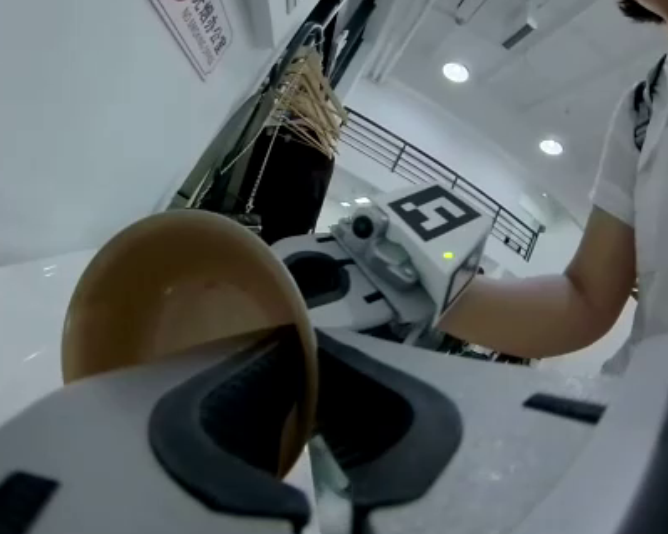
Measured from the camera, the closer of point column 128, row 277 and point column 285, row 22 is point column 128, row 277.
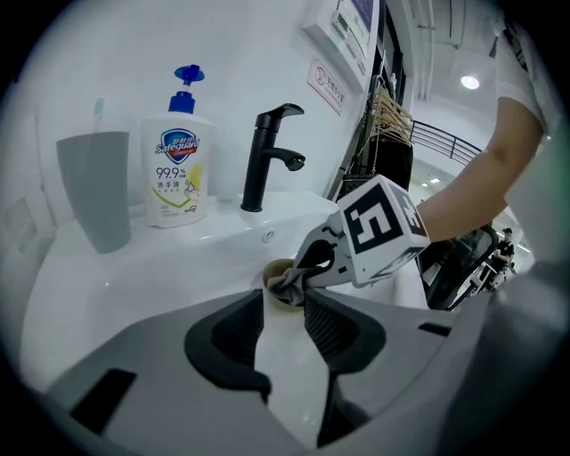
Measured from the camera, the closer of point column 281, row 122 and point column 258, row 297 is point column 258, row 297.
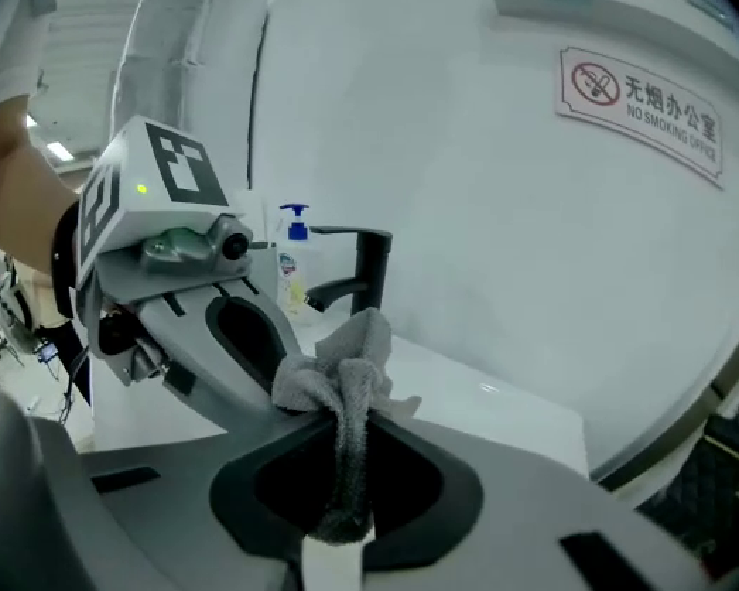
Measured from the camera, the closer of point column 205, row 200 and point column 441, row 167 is point column 205, row 200.
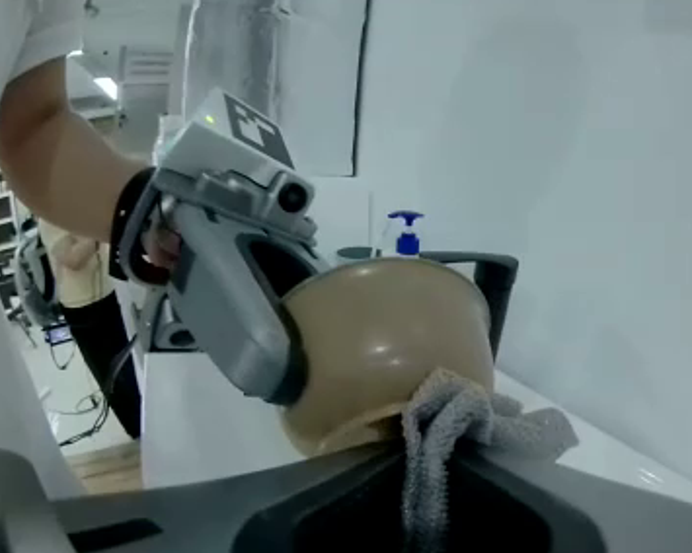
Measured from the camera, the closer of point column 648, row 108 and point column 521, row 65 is point column 648, row 108.
